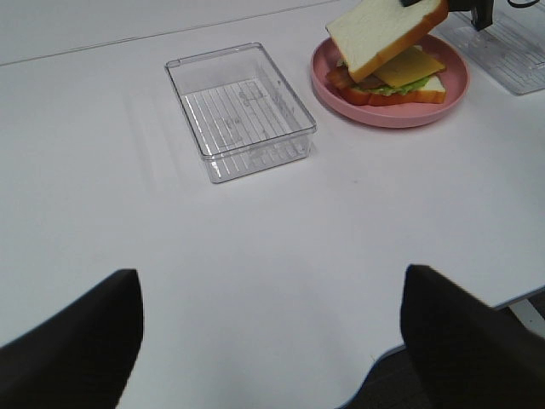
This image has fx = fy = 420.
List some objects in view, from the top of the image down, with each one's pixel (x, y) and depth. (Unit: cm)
- clear plastic basket: [512, 49], 64.2 cm
- yellow cheese slice: [412, 65], 56.0 cm
- pink plate: [456, 78], 56.5 cm
- green lettuce leaf: [386, 89], 53.8 cm
- clear plastic basket: [243, 118], 54.8 cm

